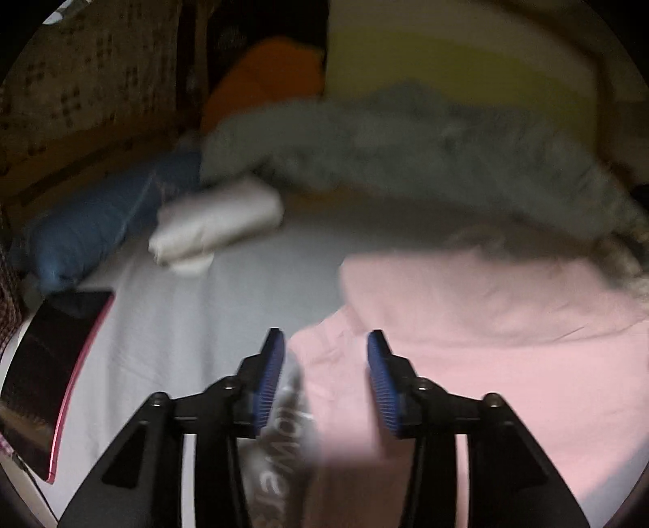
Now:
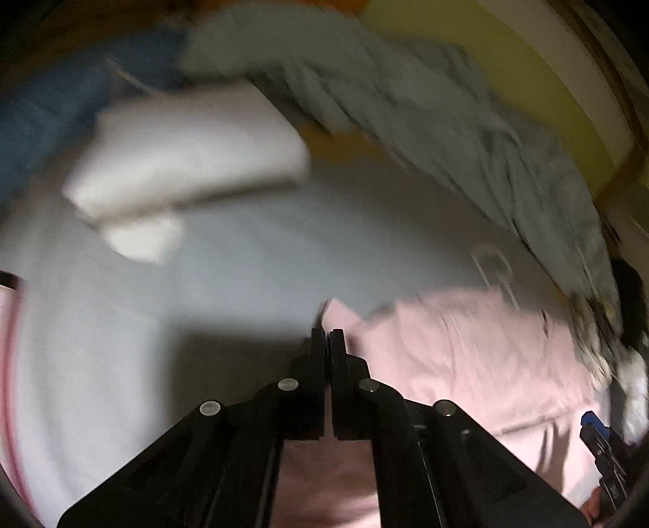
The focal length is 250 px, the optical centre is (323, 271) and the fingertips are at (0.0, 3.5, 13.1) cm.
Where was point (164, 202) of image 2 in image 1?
[201, 247]
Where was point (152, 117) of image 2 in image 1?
[189, 206]
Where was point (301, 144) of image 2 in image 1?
[278, 198]
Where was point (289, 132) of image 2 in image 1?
[269, 194]
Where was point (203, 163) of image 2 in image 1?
[220, 222]
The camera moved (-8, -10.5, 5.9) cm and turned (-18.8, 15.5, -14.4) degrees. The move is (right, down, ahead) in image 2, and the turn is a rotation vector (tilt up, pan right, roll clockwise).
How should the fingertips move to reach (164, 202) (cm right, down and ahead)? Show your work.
Match in image 1: (201, 247)
Lens distortion: noticeable, but triangulation still works here
With the camera's turn undone = (201, 247) rotated by (18.8, -15.5, 14.4) degrees = (104, 91)
Shift in y = 91 − 202 = -111 px
Pixels from centre = 91 − 271 = -180 px
Depth = (focal length × move down − pixels from centre × move ahead) / shift = (250 × (-10.5) − (-180) × 5.9) / (-111) = (-2625 − (-1062)) / (-111) = -1563 / (-111) = 14.1 cm
Right of the camera ≈ -10.9 cm
Down from the camera ≈ -4.7 cm
From the fingertips = (right, down, depth) − fingertips = (-10.9, -4.7, 14.1) − (0.0, 3.5, 13.1) = (-10.9, -8.2, 1.0) cm
If I closed now, would that point be between the fingertips? no
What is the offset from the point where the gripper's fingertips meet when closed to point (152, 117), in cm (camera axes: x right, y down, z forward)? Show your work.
Match in image 1: (189, 206)
Lens distortion: too large to triangulate
Depth by eye ≈ 14.1 cm
Right of the camera ≈ -14.2 cm
Down from the camera ≈ -12.7 cm
From the fingertips = (right, down, depth) − fingertips = (-14.2, -12.7, 14.1) − (0.0, 3.5, 13.1) = (-14.2, -16.2, 1.0) cm
If I closed now, would that point be between the fingertips? no
